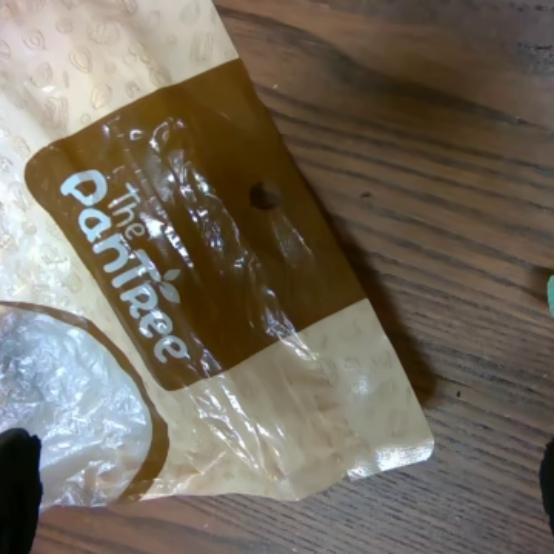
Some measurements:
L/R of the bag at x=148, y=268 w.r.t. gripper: Left.
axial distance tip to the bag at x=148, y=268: 0.044 meters.
